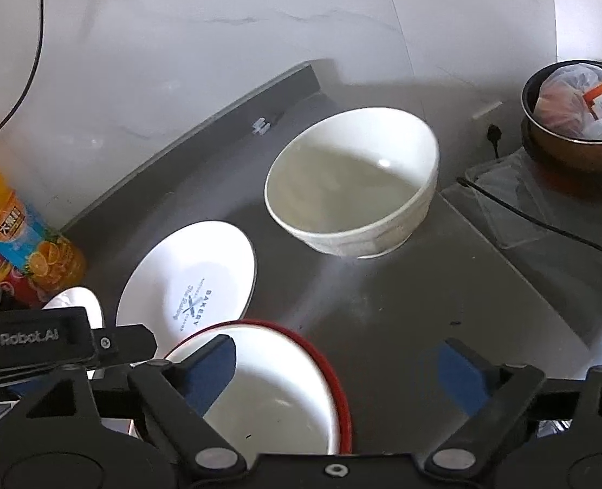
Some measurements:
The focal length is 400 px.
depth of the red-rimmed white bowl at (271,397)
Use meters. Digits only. 0.281
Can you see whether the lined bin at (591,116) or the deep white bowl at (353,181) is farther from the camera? lined bin
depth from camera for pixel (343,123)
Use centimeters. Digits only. 37.1
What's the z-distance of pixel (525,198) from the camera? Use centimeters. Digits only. 57.6
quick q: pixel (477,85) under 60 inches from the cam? yes
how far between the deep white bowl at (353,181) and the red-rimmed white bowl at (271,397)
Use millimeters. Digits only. 223
